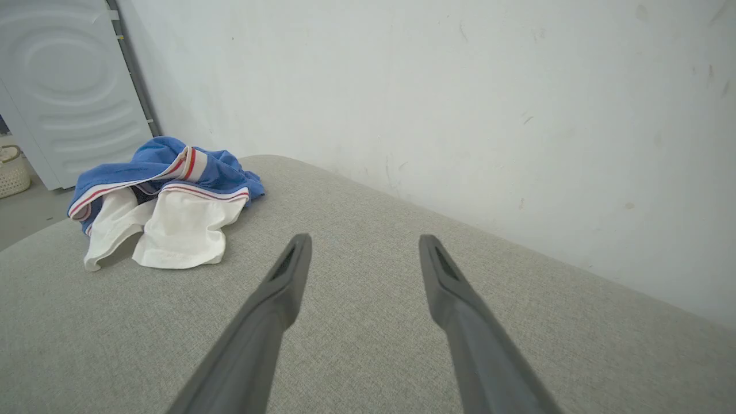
Input: What depth does the camera see the point at (135,113) at? (in inches) Tell me briefly.
Output: It's about 52 inches away.
Input: The point at (75,112): how much farther than the point at (425,331)? (in inches) Tell me briefly.
Output: by 36 inches
Input: Compute the depth of the point at (364,344) in camera coordinates. (in inches) Tell me briefly.
Output: I'd say 8 inches.
Input: What distance separates the point at (164,330) from the camera? (in inches) Tell me briefly.
Output: I'd estimate 9 inches.
Input: What is the direct line distance between the point at (164,394) and the point at (75,112)? (in inches) Tell me briefly.
Output: 61 inches
Input: Work out how far the point at (164,394) is from the camera's viewpoint. (in inches) Tell me briefly.
Output: Its depth is about 7 inches.
Input: How far off is the point at (652,70) from whoever took this picture? (in inches) Tell me briefly.
Output: Estimated at 11 inches.
